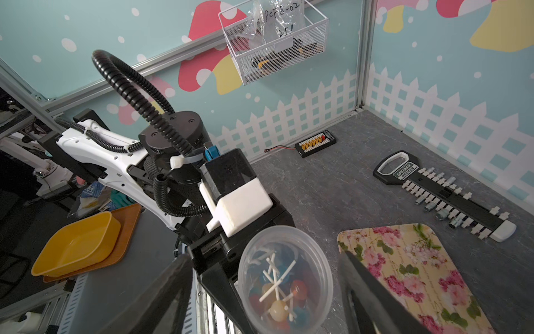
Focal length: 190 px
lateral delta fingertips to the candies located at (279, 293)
right 1.0 cm
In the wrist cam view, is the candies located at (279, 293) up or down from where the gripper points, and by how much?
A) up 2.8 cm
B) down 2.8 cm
B
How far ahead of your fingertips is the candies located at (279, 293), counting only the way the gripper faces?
0.5 cm
